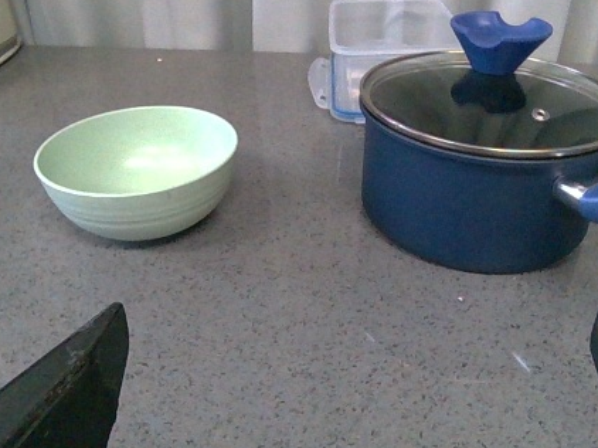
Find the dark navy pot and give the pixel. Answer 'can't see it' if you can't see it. (495, 169)
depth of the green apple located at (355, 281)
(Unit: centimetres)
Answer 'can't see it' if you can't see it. can't see it
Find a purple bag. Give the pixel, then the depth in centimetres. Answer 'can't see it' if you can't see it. can't see it
